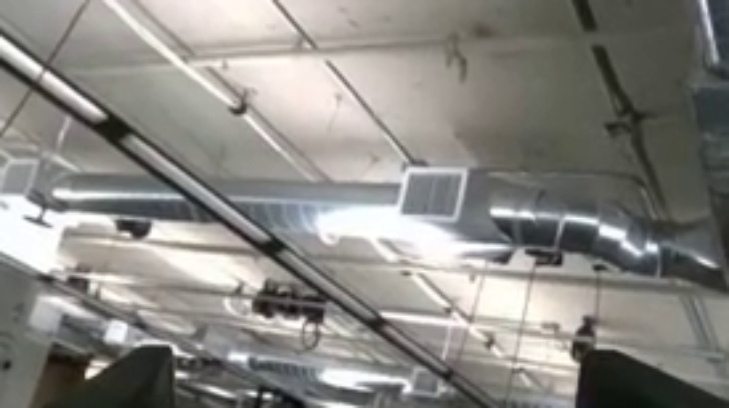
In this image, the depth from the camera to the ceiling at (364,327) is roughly 5.1 m.
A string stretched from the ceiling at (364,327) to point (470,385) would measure 0.7 m.
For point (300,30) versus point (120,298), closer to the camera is point (300,30).
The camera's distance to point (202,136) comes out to 4.3 m.
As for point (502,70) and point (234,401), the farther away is point (234,401).
